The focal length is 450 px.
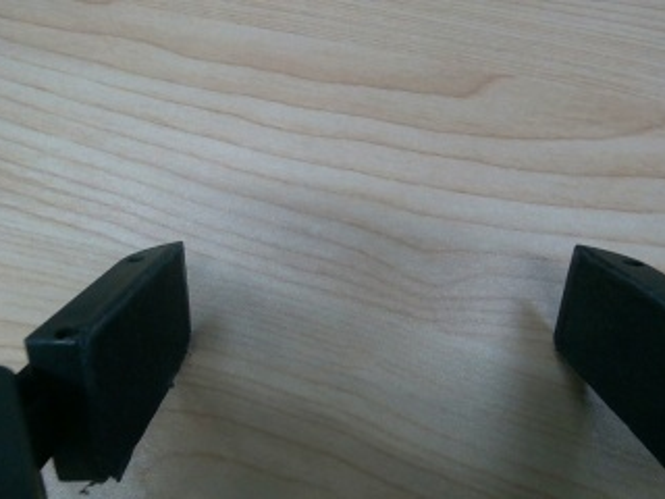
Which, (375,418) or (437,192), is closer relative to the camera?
(375,418)

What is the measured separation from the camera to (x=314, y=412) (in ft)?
0.322

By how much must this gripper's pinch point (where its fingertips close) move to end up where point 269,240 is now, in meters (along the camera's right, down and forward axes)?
(-0.024, -0.009, 0.002)

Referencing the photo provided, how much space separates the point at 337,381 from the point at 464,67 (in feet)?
0.340

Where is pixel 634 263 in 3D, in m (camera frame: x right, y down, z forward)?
(0.055, 0.002, 0.082)

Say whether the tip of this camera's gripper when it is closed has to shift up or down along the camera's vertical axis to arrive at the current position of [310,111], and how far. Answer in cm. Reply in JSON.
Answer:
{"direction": "up", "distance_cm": 4.7}

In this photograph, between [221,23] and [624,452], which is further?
[221,23]

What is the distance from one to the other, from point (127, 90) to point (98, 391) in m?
0.105

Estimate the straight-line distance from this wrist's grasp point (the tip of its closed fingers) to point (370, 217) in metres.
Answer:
0.016

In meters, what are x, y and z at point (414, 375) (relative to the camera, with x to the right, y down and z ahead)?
(0.018, 0.028, 0.102)

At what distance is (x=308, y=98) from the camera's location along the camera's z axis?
0.443ft

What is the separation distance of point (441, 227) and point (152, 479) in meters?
0.088

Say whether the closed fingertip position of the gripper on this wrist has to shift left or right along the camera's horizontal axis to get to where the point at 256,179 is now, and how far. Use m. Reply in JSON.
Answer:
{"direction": "left", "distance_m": 0.028}

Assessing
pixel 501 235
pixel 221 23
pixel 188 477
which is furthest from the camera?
pixel 221 23

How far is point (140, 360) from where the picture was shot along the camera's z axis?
0.073 meters

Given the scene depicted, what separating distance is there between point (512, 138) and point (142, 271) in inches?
4.14

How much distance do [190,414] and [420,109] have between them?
0.337 feet

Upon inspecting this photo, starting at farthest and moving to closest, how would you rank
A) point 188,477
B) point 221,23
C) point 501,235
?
1. point 221,23
2. point 501,235
3. point 188,477

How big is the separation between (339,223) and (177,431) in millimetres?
61

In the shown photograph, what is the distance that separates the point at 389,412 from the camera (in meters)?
0.098

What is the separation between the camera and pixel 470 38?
147 millimetres

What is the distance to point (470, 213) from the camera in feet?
0.389

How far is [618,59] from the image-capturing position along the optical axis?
14.3 centimetres

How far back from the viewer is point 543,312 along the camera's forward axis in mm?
107

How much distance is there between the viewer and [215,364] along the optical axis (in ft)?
0.333

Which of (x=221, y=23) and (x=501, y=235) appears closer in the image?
(x=501, y=235)

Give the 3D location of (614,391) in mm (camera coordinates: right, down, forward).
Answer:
(49, 25, 78)
